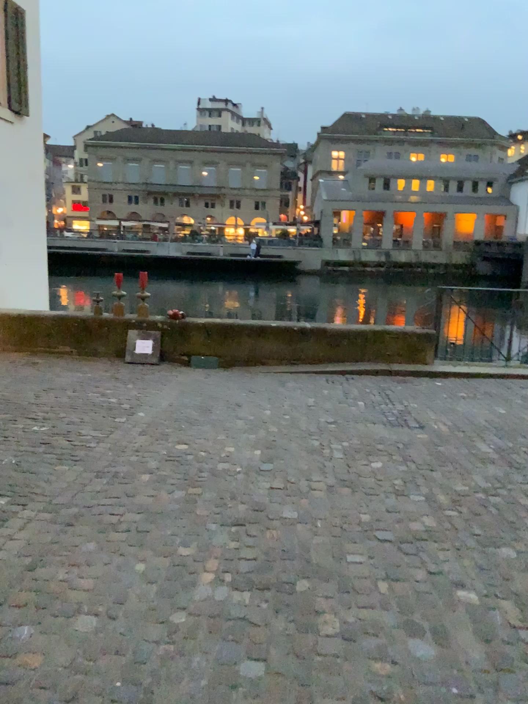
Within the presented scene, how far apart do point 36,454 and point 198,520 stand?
1.60 metres

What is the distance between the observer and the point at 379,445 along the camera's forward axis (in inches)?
174

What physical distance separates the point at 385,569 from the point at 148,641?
1095mm

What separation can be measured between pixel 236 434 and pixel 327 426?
790 millimetres

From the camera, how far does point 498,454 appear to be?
4.28m

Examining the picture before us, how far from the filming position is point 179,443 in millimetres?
4391

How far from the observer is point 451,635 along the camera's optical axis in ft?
7.00

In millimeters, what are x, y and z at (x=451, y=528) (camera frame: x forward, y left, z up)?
(3025, -978, -955)

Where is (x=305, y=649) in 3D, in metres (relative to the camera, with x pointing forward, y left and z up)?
(2.03, -0.15, -1.06)

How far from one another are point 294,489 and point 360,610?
1.26 meters

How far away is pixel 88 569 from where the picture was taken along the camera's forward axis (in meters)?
2.53

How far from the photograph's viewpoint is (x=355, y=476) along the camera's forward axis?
12.4 ft

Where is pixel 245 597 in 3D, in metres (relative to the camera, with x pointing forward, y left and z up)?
(2.34, 0.07, -1.02)

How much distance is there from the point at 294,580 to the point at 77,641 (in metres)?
0.90

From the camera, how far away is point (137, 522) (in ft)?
9.84

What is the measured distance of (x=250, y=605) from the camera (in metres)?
2.28

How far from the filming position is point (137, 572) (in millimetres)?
2520

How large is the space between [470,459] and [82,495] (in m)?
2.64
